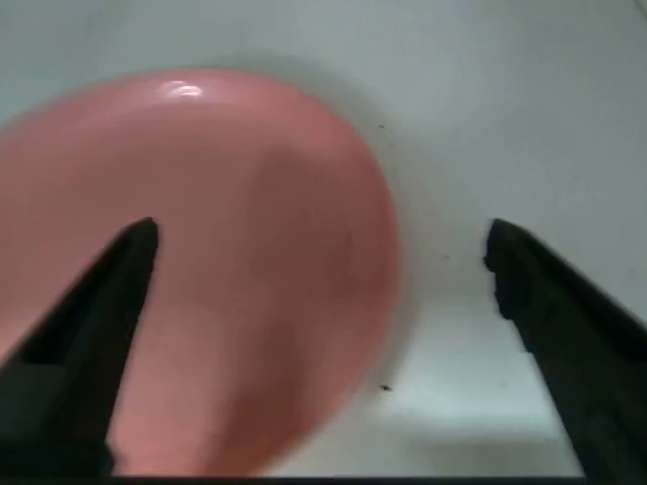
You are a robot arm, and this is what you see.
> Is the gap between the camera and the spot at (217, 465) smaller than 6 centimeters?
No
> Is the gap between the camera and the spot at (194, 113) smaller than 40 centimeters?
Yes
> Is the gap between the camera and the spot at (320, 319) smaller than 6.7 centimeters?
No
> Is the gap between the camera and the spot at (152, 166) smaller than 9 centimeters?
No
